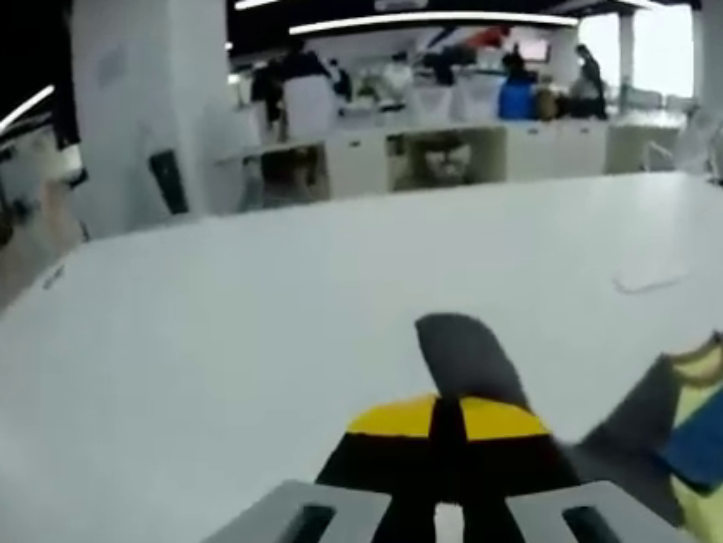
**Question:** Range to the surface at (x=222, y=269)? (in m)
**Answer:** About 0.772 m

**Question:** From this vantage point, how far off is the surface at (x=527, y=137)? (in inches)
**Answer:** About 82.6 in

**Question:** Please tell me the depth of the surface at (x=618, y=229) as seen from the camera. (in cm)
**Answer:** About 65.4 cm

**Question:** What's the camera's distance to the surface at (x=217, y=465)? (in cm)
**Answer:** About 35.0 cm

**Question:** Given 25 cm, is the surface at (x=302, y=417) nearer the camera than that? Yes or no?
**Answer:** No

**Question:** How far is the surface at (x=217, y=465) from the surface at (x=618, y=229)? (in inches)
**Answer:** About 33.0 in

